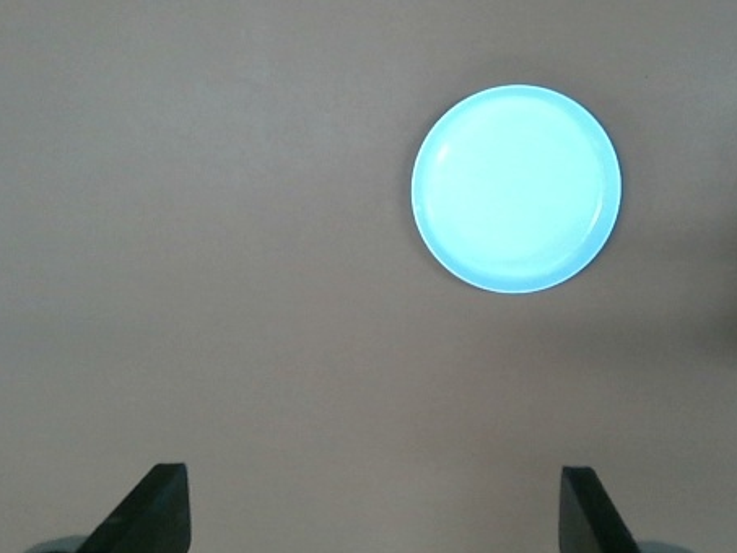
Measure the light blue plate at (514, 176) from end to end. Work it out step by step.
Physical size ≈ 18.6 cm
Edge pixels: (412, 188), (620, 188)
Size in the image = 620 - 412 = 208 px
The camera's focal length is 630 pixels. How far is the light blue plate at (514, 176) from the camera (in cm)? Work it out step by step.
Depth = focal length * physical size / size in the image = 630 * 18.6 / 208 = 56.3 cm
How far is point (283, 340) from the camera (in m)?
0.629
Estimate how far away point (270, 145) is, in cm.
60.2
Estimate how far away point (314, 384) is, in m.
0.633
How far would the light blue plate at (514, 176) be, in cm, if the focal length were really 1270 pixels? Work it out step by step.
Depth = focal length * physical size / size in the image = 1270 * 18.6 / 208 = 113.6 cm
